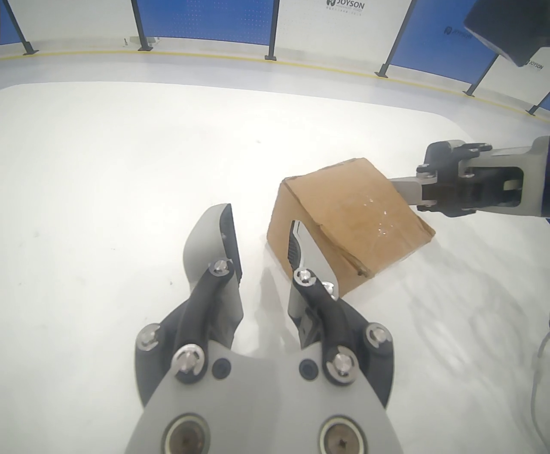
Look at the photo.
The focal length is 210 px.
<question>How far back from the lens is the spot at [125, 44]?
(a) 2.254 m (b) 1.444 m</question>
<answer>a</answer>
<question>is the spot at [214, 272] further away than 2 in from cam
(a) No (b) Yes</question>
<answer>b</answer>
